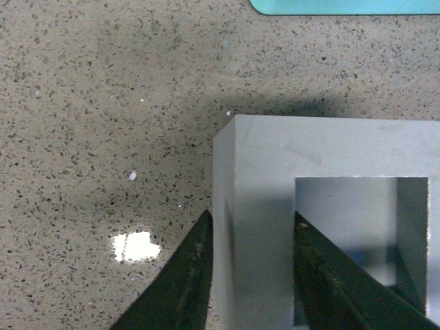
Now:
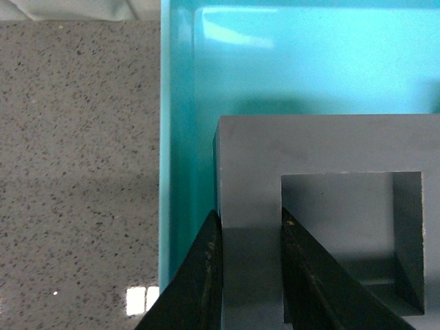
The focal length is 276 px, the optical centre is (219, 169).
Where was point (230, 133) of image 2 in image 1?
moved
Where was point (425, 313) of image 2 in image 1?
moved
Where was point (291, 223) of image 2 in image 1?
on the gripper
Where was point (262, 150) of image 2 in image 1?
moved
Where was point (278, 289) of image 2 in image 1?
on the gripper
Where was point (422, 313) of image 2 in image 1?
moved
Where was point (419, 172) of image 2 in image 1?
moved
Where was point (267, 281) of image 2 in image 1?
moved
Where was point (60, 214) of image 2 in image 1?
out of view
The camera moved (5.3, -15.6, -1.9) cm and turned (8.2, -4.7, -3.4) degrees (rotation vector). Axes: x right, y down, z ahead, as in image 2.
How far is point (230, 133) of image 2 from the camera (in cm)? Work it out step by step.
Same point in image 1: it moved, so can't triangulate
Depth ≈ 8.7 cm
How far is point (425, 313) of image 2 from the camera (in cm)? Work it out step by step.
Same point in image 1: it moved, so can't triangulate
Depth ≈ 9.2 cm
